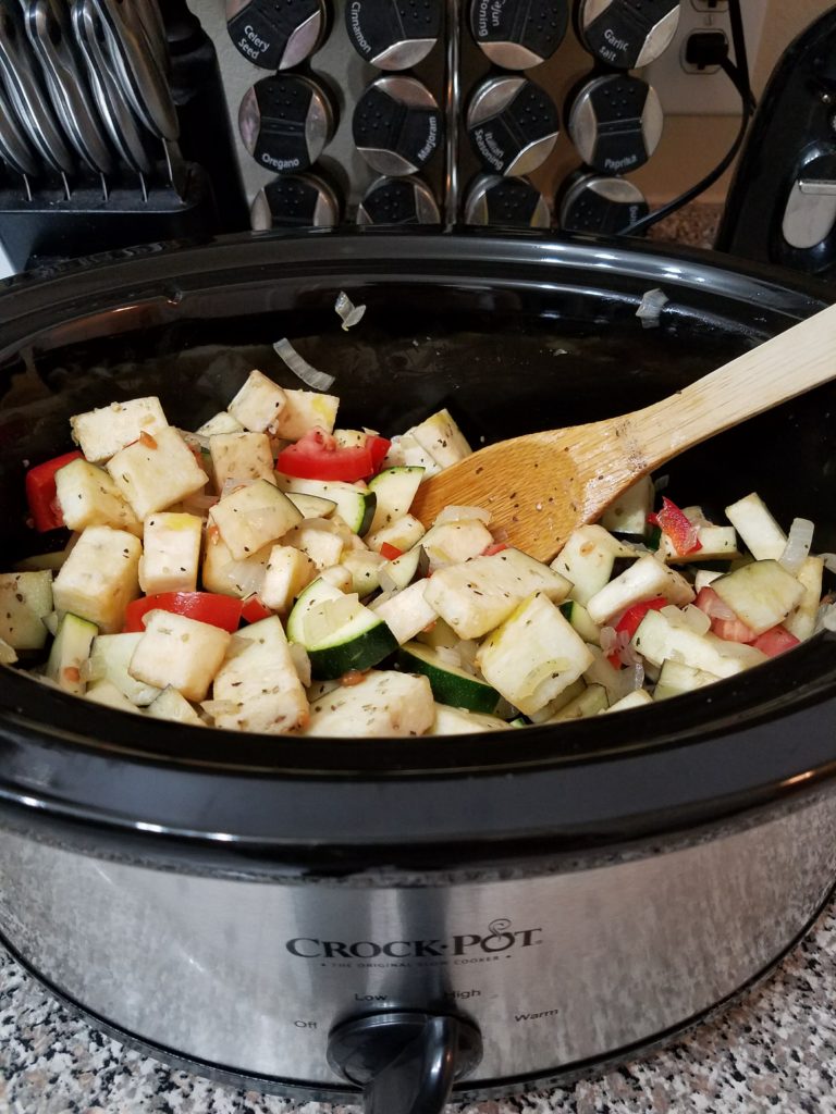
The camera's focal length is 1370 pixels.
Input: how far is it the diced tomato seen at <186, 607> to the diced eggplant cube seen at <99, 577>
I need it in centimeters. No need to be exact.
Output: Approximately 4 centimeters
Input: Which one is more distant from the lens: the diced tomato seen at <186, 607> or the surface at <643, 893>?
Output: The diced tomato seen at <186, 607>
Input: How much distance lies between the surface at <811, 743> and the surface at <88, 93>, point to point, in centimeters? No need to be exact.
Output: Approximately 42 centimeters
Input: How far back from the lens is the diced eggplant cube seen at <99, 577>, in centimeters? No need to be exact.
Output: Approximately 51 centimeters
